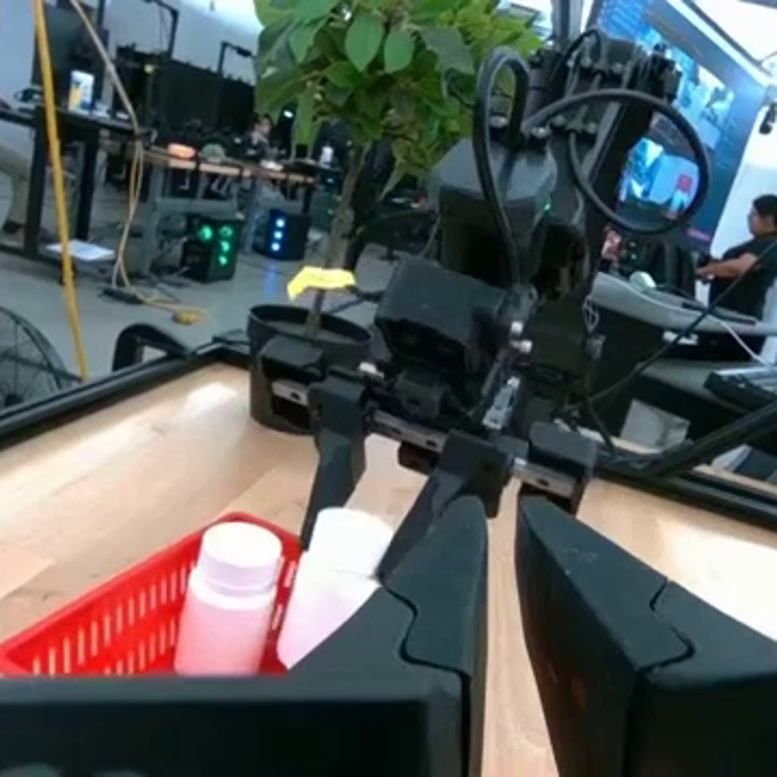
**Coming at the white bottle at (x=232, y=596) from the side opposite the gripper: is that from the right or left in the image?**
Left

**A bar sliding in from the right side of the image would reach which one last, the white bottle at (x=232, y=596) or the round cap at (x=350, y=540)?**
The white bottle

